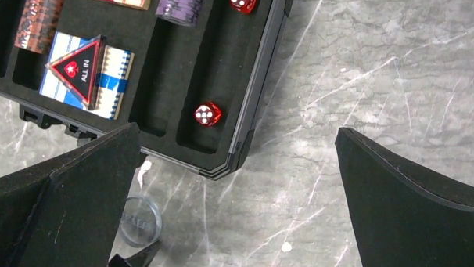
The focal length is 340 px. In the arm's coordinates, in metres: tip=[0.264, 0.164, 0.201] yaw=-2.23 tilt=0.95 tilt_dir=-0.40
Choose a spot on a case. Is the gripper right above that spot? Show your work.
Case: pixel (202, 63)
Spot straight below the gripper: (309, 115)
Offset right in the image ≈ -0.087 m
Offset up in the image ≈ 0.048 m
Image right, in the arm's axes = (cos(yaw), sin(yaw)) = (cos(-2.23), sin(-2.23)) = (-0.612, -0.790)
Image up, in the arm's axes = (-sin(yaw), cos(yaw)) = (0.790, -0.612)
Move = offset right × image right + offset up × image up = -0.087 × (-0.612, -0.790) + 0.048 × (0.790, -0.612) = (0.091, 0.039) m
Goal = tip + move = (0.264, 0.164) + (0.091, 0.039) = (0.355, 0.203) m
Distance to move = √(0.091² + 0.039²) = 0.099 m
Lined up (within 0.02 m)? 0.099 ≥ 0.02, so no
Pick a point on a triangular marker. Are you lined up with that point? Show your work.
Triangular marker: pixel (76, 67)
Spot straight below the gripper: (309, 115)
Offset right in the image ≈ -0.203 m
Offset up in the image ≈ 0.045 m
Image right, in the arm's axes = (cos(yaw), sin(yaw)) = (cos(-2.23), sin(-2.23)) = (-0.612, -0.790)
Image up, in the arm's axes = (-sin(yaw), cos(yaw)) = (0.790, -0.612)
Move = offset right × image right + offset up × image up = -0.203 × (-0.612, -0.790) + 0.045 × (0.790, -0.612) = (0.160, 0.133) m
Goal = tip + move = (0.264, 0.164) + (0.160, 0.133) = (0.424, 0.297) m
Distance to move = √(0.160² + 0.133²) = 0.208 m
Lined up (within 0.02 m)? 0.208 ≥ 0.02, so no
